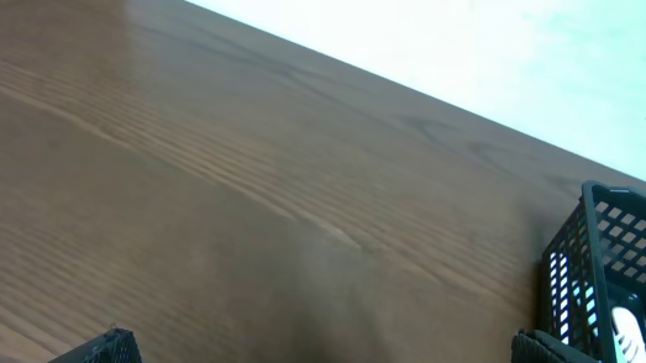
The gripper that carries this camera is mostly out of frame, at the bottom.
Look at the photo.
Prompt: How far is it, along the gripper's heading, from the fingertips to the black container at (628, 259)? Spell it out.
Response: twenty-four centimetres

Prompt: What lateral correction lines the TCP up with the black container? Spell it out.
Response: right by twenty-eight centimetres

